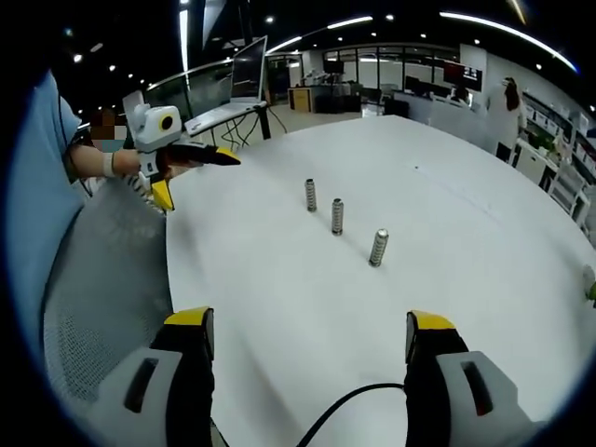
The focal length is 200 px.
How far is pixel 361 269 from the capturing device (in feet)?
0.80

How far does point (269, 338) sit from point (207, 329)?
12.4 centimetres

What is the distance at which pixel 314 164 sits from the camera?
0.47m

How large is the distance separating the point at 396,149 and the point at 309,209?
15.64 inches

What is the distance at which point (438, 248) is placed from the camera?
0.25 metres

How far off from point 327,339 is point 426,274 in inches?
6.10

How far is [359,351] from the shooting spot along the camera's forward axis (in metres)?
0.17

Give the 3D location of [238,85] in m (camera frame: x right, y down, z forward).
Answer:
(-0.269, -0.568, 0.606)

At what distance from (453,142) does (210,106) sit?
595.4 cm

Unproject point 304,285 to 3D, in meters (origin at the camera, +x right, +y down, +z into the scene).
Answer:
(-0.003, 0.071, 0.234)

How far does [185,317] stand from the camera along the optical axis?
8.5cm

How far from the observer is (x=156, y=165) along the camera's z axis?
0.755 feet

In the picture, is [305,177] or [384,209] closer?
[384,209]

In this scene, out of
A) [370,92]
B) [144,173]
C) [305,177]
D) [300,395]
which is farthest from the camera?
[370,92]

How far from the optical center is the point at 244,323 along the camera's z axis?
20.1 cm

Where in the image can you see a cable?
[340,402]

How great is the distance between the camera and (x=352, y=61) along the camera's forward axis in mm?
4138

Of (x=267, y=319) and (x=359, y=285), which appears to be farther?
(x=359, y=285)
